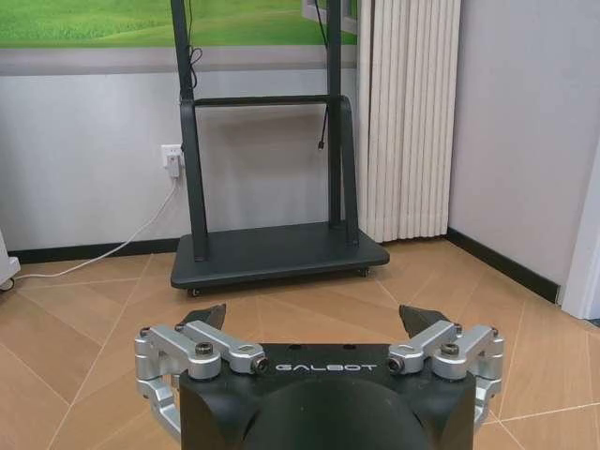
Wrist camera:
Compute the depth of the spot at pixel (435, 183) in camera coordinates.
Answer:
1.46 meters
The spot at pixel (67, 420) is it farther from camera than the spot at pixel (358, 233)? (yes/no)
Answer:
No
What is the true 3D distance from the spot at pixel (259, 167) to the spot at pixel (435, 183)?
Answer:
0.71 meters
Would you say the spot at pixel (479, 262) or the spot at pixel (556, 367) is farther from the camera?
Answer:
The spot at pixel (479, 262)
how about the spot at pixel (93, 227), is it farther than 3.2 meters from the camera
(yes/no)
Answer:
No
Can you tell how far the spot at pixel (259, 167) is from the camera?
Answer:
1.48 meters
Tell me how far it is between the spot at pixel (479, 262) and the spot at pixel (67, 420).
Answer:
1.30 meters
